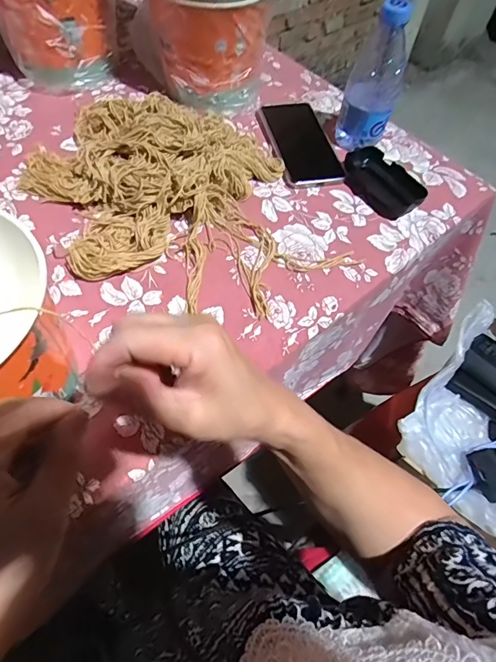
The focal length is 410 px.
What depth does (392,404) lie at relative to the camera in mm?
706

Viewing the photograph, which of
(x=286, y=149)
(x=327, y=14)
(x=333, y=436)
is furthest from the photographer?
(x=327, y=14)

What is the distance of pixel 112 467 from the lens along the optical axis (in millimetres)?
330

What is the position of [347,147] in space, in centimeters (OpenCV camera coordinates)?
(13.9, -25.6, 56.9)

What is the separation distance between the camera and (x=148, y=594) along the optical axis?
0.88 m

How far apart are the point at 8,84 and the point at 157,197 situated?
35.2 centimetres

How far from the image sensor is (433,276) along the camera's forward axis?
669 millimetres

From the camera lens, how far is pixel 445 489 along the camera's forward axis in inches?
21.04

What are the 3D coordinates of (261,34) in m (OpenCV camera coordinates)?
(0.018, -0.396, 0.545)

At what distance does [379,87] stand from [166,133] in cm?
28.0

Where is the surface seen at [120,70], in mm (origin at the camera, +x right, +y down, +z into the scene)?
(-203, -416, 651)

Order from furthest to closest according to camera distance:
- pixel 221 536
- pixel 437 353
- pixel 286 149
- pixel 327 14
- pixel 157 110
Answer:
pixel 327 14, pixel 437 353, pixel 286 149, pixel 221 536, pixel 157 110

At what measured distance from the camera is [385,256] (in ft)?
1.54

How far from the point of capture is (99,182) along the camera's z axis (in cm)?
45.6

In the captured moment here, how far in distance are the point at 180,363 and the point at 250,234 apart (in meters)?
0.28

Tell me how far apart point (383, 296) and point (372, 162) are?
18.3 centimetres

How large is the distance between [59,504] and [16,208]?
1.304 ft

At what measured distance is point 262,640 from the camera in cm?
24.5

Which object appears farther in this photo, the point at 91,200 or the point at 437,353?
the point at 437,353

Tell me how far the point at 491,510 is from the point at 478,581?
31.0cm

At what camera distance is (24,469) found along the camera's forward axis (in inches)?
7.28

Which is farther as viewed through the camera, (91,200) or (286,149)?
(286,149)
